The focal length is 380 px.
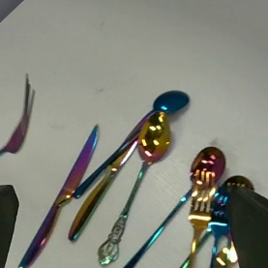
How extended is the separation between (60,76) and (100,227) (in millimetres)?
260

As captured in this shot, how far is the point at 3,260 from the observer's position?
0.13 metres

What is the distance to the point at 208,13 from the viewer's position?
59.2 cm

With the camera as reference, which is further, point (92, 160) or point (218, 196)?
point (92, 160)

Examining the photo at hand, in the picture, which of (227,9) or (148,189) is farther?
(227,9)

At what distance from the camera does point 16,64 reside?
25.49 inches

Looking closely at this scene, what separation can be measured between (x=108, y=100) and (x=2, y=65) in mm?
225

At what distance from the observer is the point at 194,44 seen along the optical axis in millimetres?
570

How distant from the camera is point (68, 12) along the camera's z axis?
0.68 metres

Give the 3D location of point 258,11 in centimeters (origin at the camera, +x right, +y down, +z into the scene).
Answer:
(18.2, -18.1, 57.0)

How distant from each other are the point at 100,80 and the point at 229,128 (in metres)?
0.21

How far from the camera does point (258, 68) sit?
0.52 m

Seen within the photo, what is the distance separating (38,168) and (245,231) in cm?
44.5

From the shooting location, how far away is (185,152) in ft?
1.61

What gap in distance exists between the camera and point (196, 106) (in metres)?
0.52

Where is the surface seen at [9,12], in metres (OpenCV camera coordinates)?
(-0.247, -0.241, 0.752)

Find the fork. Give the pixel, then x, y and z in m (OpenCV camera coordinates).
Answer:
(19,128), at (-0.175, -0.009, 0.577)

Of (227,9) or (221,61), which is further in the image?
(227,9)
